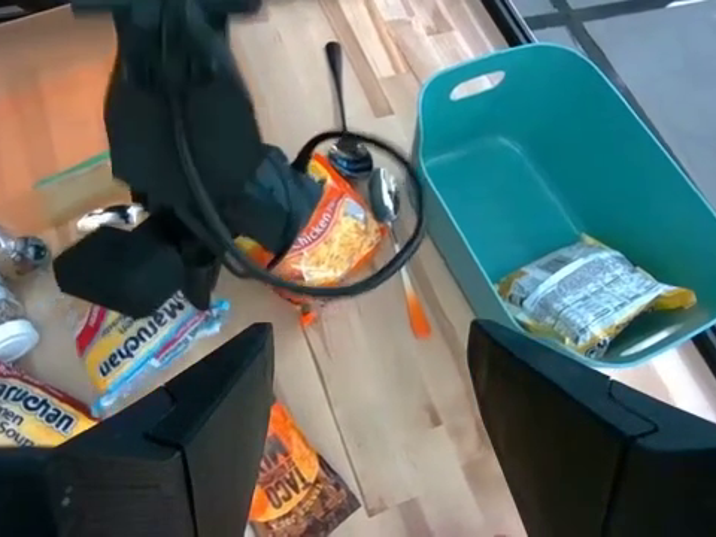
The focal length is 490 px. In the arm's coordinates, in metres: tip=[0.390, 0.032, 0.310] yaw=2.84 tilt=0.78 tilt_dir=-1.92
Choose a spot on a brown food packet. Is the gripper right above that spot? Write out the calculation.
Brown food packet: pixel (303, 498)
Spot straight below the gripper: (330, 445)
Gap right in the picture ≈ -0.021 m
Gap up in the picture ≈ -0.040 m
Picture right, in the arm's axes = (cos(yaw), sin(yaw)) = (cos(2.84), sin(2.84)) = (-0.955, 0.297)
Picture up, in the arm's axes = (-sin(yaw), cos(yaw)) = (-0.297, -0.955)
Move = gap right × picture right + gap up × picture up = -0.021 × (-0.955, 0.297) + (-0.040) × (-0.297, -0.955) = (0.032, 0.032) m
Goal = tip + move = (0.390, 0.032) + (0.032, 0.032) = (0.422, 0.064) m
Length of the move = √(0.032² + 0.032²) = 0.045 m
Lined up (within 0.02 m)? 0.045 ≥ 0.02, so no
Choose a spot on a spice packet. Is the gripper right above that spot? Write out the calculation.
Spice packet: pixel (579, 293)
Spot straight below the gripper: (330, 445)
Gap right in the picture ≈ 0.203 m
Gap up in the picture ≈ 0.116 m
Picture right, in the arm's axes = (cos(yaw), sin(yaw)) = (cos(2.84), sin(2.84)) = (-0.955, 0.297)
Picture up, in the arm's axes = (-sin(yaw), cos(yaw)) = (-0.297, -0.955)
Move = gap right × picture right + gap up × picture up = 0.203 × (-0.955, 0.297) + 0.116 × (-0.297, -0.955) = (-0.228, -0.050) m
Goal = tip + move = (0.390, 0.032) + (-0.228, -0.050) = (0.162, -0.018) m
Length of the move = √((-0.228)² + (-0.050)²) = 0.233 m
Lined up (within 0.02 m)? 0.233 ≥ 0.02, so no
